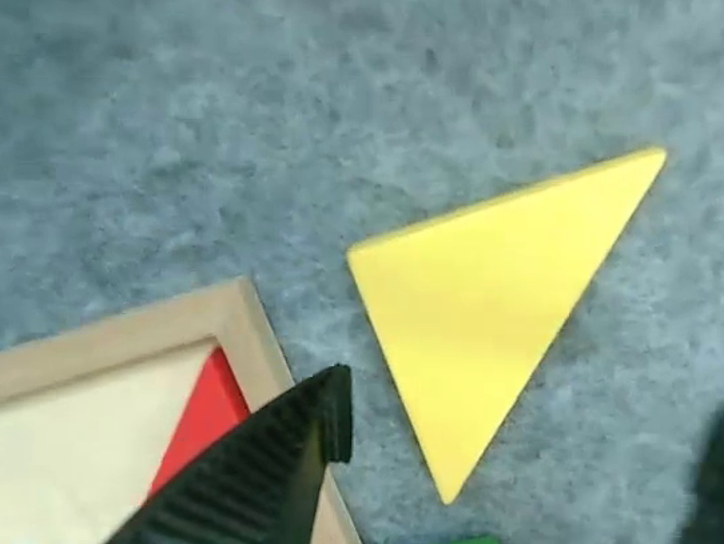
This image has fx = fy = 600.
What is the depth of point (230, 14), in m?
0.127
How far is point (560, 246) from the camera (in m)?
0.128
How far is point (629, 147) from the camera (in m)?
0.128
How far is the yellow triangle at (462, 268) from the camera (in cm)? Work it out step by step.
Real size ≈ 4.2 cm
Edges: (401, 230), (560, 330)
Size in pixels = √((560 − 401)² + (330 − 230)²) = 188 px
Depth = focal length × real size ÷ size in pixels = 600 × 4.2 ÷ 188 = 13.4 cm
